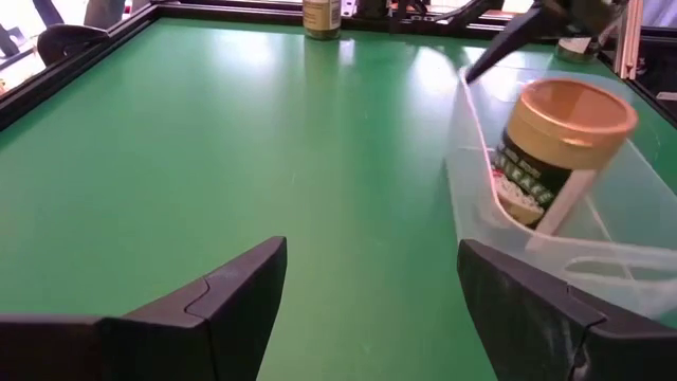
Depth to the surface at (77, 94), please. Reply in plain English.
Roughly 15.1 in.
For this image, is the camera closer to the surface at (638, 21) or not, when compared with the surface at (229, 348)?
nope
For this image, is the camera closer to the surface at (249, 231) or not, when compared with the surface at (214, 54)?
yep
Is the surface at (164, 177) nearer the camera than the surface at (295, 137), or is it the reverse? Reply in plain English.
the surface at (164, 177)
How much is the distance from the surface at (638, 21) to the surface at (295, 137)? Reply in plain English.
About 20.0 in.
